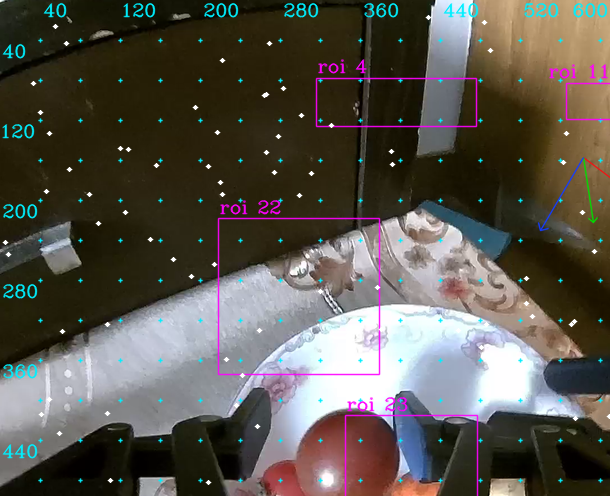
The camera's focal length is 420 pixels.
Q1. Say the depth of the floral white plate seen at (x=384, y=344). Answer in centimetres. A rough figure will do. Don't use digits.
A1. Twenty-one centimetres.

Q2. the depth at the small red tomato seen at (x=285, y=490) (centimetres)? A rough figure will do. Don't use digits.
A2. Fourteen centimetres.

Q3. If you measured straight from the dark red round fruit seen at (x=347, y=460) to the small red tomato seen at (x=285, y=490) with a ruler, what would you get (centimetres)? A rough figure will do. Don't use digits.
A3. Five centimetres.

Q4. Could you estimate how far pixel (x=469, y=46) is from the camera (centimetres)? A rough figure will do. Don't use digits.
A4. Sixty-eight centimetres.

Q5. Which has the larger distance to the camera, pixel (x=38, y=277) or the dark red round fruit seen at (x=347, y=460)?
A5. Pixel (x=38, y=277).

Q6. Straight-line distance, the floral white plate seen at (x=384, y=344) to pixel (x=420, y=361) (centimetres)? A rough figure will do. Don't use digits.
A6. Two centimetres.

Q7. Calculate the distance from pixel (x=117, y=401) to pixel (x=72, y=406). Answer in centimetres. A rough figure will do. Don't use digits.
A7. Three centimetres.

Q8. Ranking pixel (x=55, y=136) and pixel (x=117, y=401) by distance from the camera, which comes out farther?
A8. Pixel (x=117, y=401).

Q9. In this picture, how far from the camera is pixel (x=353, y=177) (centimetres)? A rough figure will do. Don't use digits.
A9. Twenty-six centimetres.

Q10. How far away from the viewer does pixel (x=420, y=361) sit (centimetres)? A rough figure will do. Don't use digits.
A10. Twenty-one centimetres.

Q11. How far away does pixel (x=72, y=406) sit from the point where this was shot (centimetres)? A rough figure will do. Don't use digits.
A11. Twenty centimetres.

